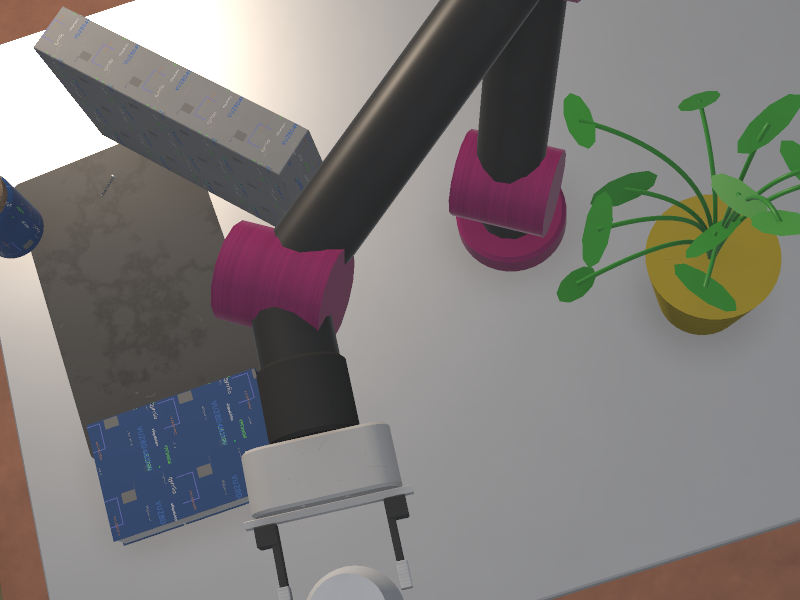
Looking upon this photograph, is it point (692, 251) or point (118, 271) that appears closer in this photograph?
point (692, 251)

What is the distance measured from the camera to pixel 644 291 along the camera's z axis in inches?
49.19

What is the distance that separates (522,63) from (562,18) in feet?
0.16

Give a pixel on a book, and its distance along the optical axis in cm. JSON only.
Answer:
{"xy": [178, 457], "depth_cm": 122.2}

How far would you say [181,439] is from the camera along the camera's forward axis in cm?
122.8

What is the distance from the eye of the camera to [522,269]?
1.27 meters

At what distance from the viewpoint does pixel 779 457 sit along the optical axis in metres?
1.18

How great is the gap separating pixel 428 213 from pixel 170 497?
0.39 meters

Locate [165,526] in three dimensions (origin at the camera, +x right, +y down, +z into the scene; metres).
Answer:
(-0.227, 0.219, 1.218)

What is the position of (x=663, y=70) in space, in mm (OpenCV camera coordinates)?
(277, -241, 1322)

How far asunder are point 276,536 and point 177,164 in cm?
49.7

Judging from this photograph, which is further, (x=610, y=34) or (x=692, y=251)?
(x=610, y=34)

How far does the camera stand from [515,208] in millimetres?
1160

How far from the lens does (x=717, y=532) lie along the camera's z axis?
3.832ft

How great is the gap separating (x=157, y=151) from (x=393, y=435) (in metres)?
0.39

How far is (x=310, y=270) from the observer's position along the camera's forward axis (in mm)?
980

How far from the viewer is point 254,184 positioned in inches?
47.49
